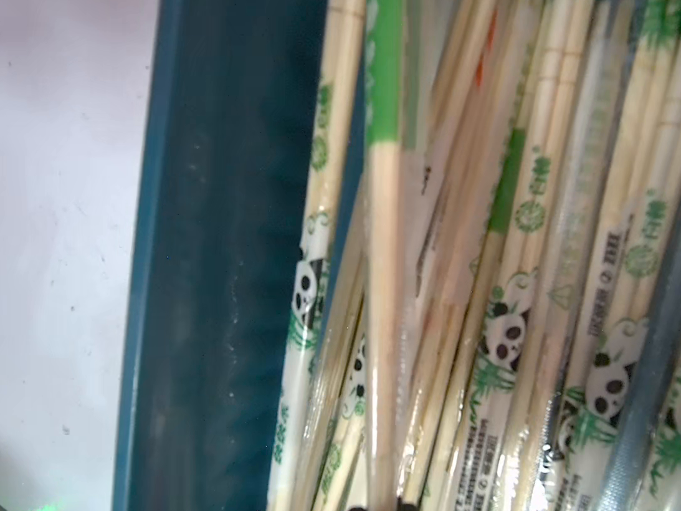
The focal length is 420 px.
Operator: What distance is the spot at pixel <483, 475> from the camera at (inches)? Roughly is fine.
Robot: 5
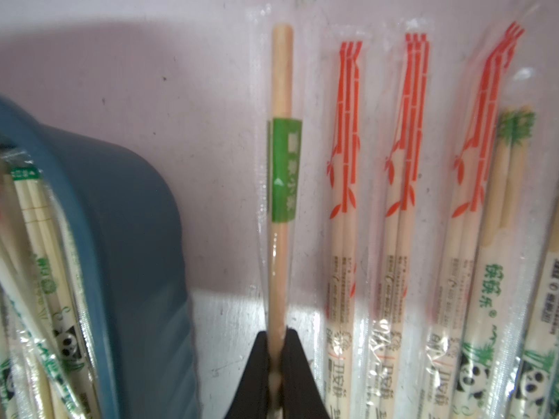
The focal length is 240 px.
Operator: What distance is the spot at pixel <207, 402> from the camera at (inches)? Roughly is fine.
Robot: 5
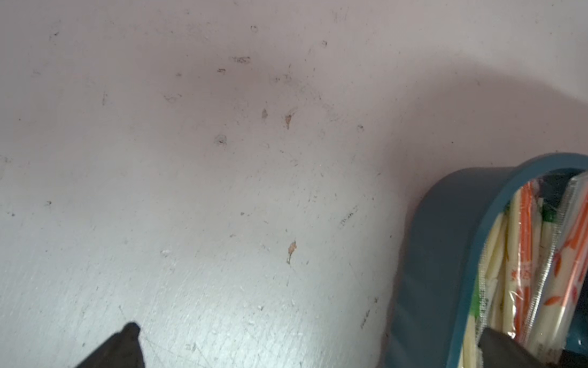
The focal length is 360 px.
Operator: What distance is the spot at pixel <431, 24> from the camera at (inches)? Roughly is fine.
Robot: 7
